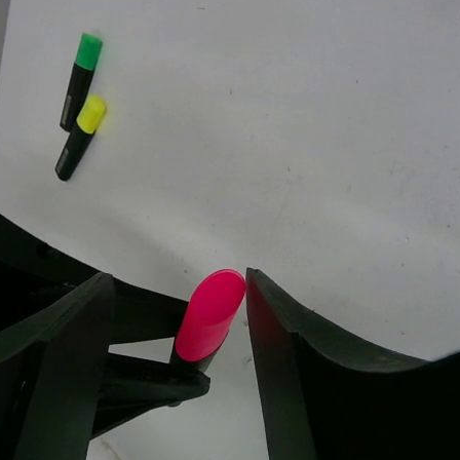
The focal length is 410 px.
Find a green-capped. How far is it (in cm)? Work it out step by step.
Pixel: (90, 46)
Endpoints: (84, 67), (93, 36)
Size in pixels = √((93 - 84)² + (67 - 36)²) = 32 px
Actual size ≈ 3.2 cm
Distance from the camera = focal length · actual size / size in pixels = 410 · 3.2 / 32 = 41.0 cm
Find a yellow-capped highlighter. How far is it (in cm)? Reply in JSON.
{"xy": [92, 111], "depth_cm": 40.7}
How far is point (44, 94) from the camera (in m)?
0.504
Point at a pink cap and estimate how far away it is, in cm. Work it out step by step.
Pixel: (216, 300)
Endpoints: (188, 305), (229, 324)
Size in pixels = √((229 - 188)² + (324 - 305)²) = 45 px
Actual size ≈ 1.6 cm
Distance from the camera = focal length · actual size / size in pixels = 410 · 1.6 / 45 = 14.6 cm
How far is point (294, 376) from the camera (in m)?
0.081
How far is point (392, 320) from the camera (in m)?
0.229
